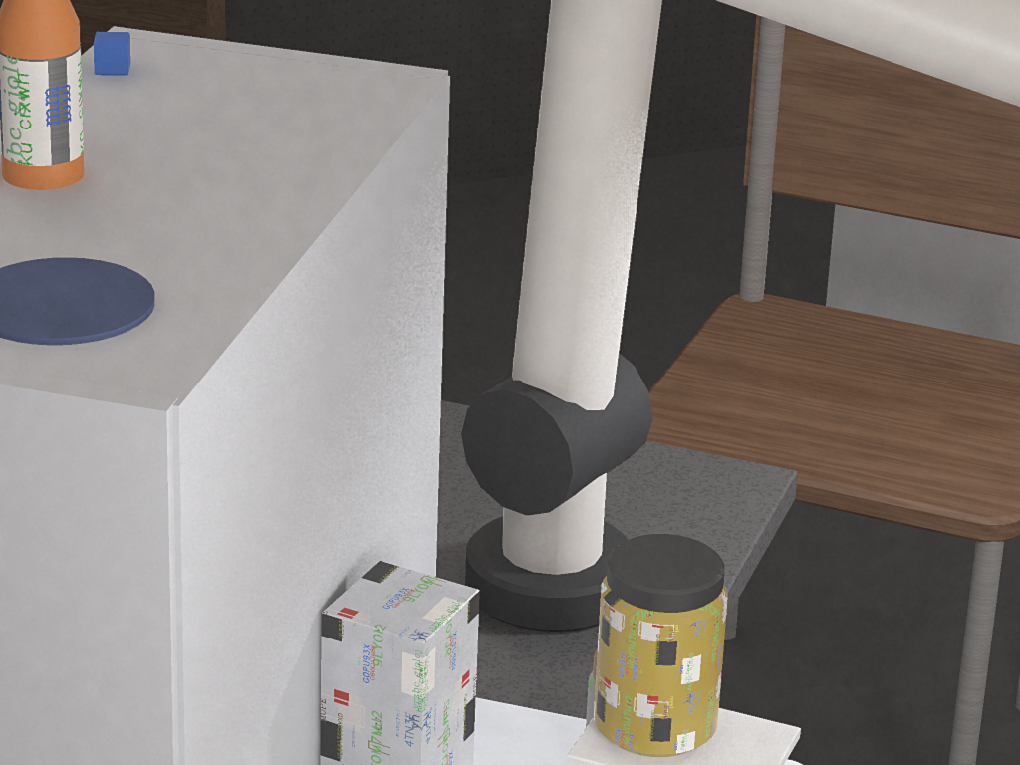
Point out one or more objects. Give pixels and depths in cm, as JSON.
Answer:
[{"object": "coaster", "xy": [71, 301], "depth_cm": 157.0}]

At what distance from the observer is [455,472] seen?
2.36 metres

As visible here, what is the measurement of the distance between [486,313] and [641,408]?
2297mm

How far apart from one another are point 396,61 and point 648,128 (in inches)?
19.23

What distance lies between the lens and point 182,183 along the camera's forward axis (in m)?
1.73

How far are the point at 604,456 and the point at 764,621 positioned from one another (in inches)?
62.98

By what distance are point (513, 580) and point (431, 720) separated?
365mm

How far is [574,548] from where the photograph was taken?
7.056 feet

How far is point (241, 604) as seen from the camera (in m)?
1.63

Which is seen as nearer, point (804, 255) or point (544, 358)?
point (544, 358)

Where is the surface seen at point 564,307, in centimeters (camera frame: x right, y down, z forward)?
(3.8, -5.2, 205.5)

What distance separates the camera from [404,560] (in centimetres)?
197.2

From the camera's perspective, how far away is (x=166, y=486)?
4.887 ft

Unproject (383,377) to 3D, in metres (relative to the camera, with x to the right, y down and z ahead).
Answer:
(-0.079, -0.003, 1.849)

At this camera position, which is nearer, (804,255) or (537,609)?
(537,609)

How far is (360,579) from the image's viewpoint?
5.956 feet

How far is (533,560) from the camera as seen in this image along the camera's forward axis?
2.15m

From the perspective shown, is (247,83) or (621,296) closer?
(247,83)
